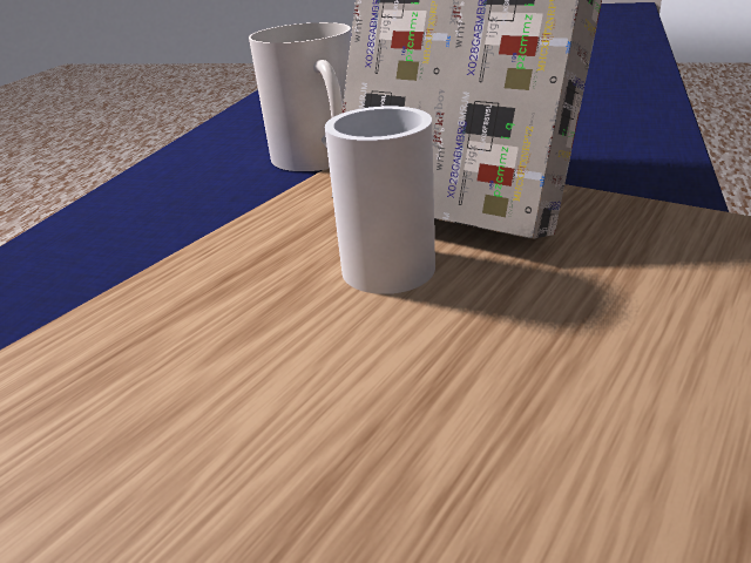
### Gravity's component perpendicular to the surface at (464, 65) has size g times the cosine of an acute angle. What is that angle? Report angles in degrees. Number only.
68

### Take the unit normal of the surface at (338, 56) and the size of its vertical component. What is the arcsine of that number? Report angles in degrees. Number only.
1

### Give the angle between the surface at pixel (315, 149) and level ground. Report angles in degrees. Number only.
89

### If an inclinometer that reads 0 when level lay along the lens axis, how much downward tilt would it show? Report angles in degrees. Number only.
32

